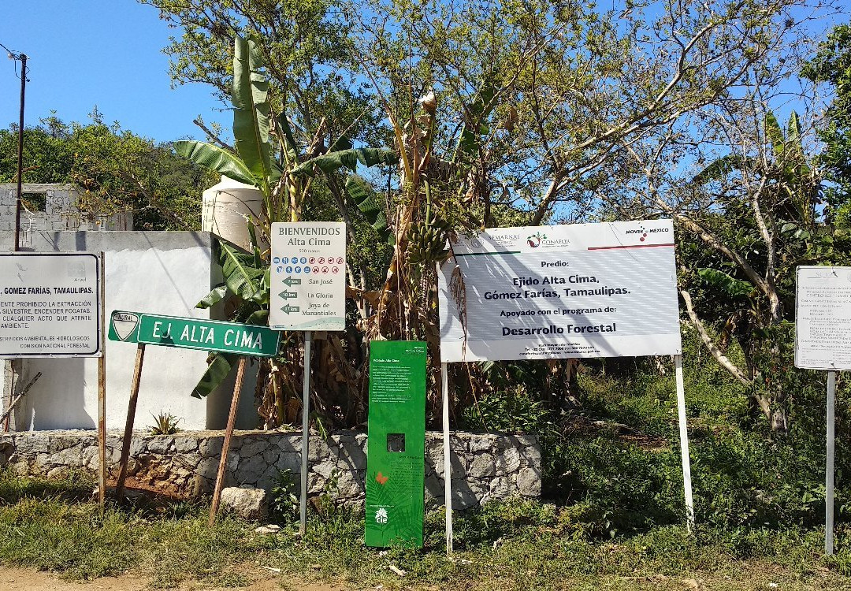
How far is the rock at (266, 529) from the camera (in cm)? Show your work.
Edge pixels: (254, 530), (280, 528)
Actual span ≈ 23.2 cm
Span in the image = √((280 − 254)² + (530 − 528)²) = 26 px
Focal length ≈ 740 px
Distance = focal length × actual span / span in the image = 740 × 23.2 / 26 = 660.3 cm
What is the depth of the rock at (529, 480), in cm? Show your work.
Edge pixels: (528, 467), (528, 496)
Actual span ≈ 28.2 cm
Span in the image = 496 − 467 = 29 px
Distance = focal length × actual span / span in the image = 740 × 28.2 / 29 = 719.6 cm
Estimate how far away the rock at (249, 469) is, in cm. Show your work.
Edge pixels: (227, 474), (264, 474)
Actual span ≈ 36.6 cm
Span in the image = 264 − 227 = 37 px
Distance = focal length × actual span / span in the image = 740 × 36.6 / 37 = 732.0 cm
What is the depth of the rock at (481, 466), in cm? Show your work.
Edge pixels: (469, 465), (494, 465)
Actual span ≈ 24.0 cm
Span in the image = 494 − 469 = 25 px
Distance = focal length × actual span / span in the image = 740 × 24.0 / 25 = 710.4 cm
